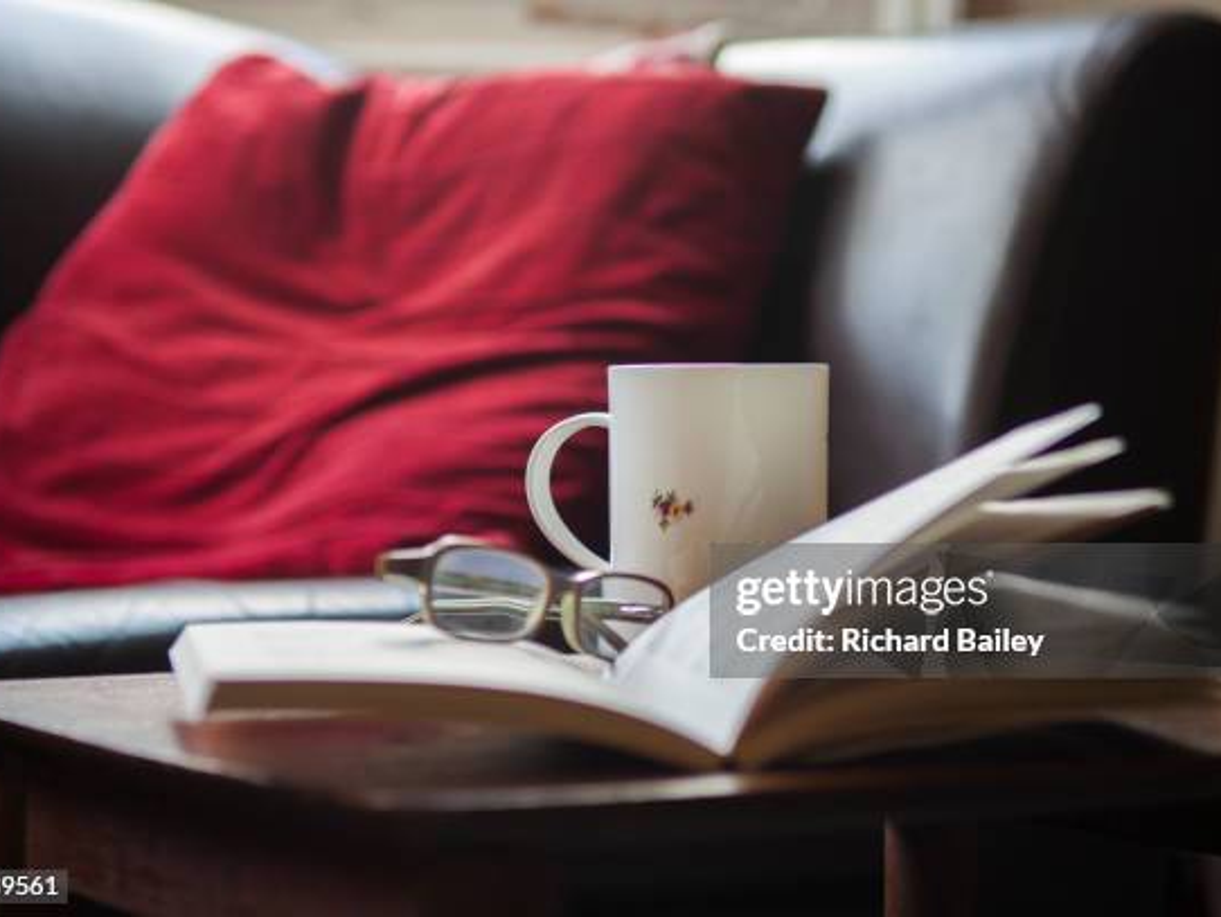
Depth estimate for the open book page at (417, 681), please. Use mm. Close to 813 millimetres.
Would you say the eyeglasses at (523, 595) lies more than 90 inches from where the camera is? no
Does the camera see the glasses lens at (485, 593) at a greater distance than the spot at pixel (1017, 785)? yes
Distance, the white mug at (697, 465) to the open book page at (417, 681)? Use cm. 24 centimetres
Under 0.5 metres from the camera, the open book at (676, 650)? no
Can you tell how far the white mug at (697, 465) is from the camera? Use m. I'd say 1.02 metres.
